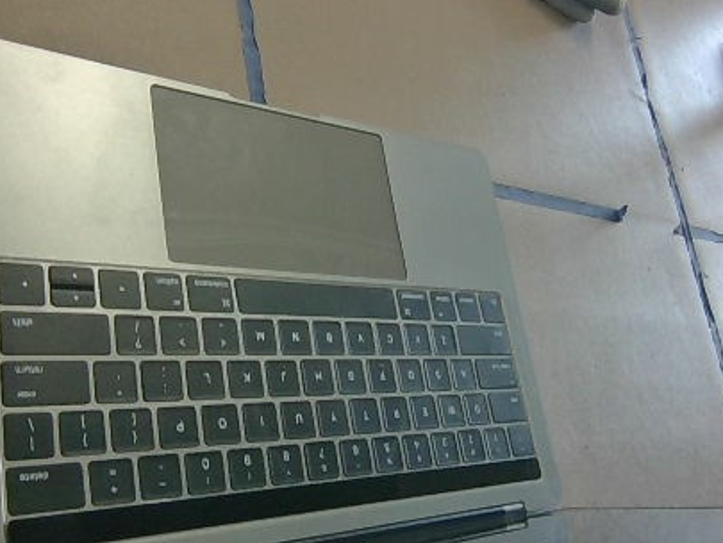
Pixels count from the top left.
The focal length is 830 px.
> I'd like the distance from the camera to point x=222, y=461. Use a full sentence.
From the viewpoint of this photo, point x=222, y=461 is 335 millimetres away.
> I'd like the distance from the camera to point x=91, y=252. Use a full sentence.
From the viewpoint of this photo, point x=91, y=252 is 331 millimetres away.
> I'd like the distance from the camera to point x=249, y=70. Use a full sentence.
From the viewpoint of this photo, point x=249, y=70 is 429 millimetres away.
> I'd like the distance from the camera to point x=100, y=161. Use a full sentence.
From the viewpoint of this photo, point x=100, y=161 is 348 millimetres away.
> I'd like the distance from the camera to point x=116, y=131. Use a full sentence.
From the viewpoint of this photo, point x=116, y=131 is 358 millimetres away.
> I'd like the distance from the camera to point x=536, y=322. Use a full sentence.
From the viewpoint of this photo, point x=536, y=322 is 505 millimetres away.
